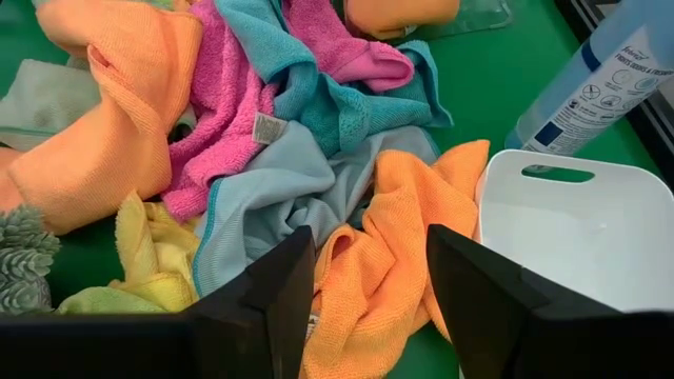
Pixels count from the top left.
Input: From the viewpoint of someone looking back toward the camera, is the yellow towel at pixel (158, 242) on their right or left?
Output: right
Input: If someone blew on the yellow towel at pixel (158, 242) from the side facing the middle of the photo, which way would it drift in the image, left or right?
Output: left
